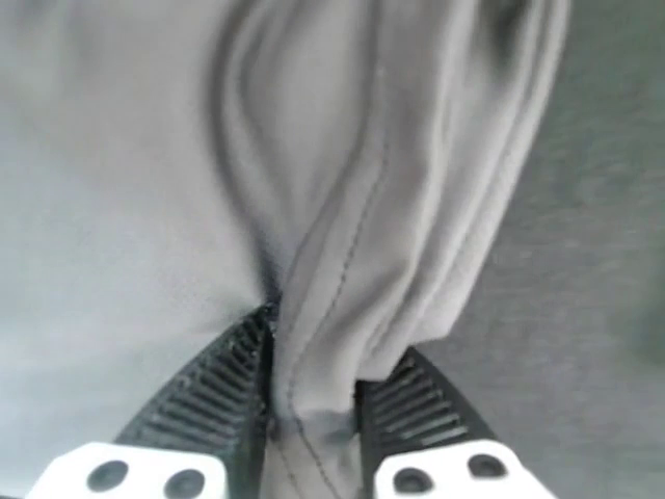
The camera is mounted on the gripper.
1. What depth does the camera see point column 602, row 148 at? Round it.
about 0.12 meters
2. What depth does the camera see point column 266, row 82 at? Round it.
about 0.11 meters
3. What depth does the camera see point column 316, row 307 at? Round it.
about 0.11 meters
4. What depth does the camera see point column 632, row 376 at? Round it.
about 0.14 meters
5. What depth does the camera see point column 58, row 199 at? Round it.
about 0.11 meters
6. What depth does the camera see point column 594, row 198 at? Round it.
about 0.12 meters
